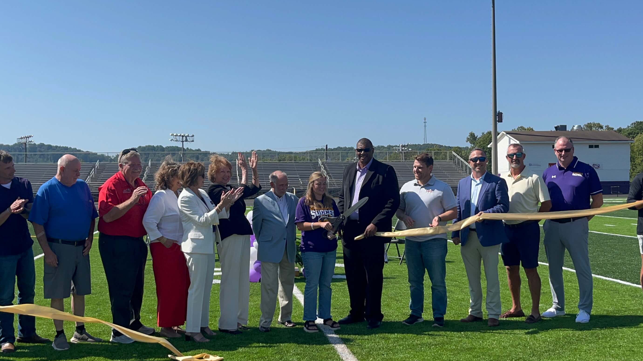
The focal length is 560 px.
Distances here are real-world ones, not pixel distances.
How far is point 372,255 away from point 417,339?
1.10 m

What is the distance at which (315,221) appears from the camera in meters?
6.13

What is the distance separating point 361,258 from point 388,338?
102 cm

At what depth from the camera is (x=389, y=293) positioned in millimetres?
8337

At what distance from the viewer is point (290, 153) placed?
177 feet

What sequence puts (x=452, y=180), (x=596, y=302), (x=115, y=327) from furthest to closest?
(x=452, y=180) → (x=596, y=302) → (x=115, y=327)

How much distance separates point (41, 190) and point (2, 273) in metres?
0.89

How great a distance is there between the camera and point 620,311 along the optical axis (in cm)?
668

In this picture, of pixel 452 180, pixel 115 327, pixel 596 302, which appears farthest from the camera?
pixel 452 180

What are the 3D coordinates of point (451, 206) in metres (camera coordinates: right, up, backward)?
(1.47, -0.29, -6.31)

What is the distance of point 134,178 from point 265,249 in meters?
1.56

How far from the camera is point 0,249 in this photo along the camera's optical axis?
548 centimetres

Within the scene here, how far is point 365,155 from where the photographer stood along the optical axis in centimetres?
633

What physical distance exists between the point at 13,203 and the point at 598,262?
1022 cm

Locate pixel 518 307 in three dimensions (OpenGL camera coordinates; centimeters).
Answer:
(233, -150, -657)

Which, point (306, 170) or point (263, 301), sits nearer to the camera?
point (263, 301)

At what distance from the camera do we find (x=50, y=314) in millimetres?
5248

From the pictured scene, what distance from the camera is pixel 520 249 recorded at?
631 centimetres

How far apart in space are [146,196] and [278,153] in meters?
47.4

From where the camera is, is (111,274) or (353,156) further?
(353,156)

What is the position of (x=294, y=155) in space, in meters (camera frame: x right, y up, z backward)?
(-2.70, 2.47, -55.15)

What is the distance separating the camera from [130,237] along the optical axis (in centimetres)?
570
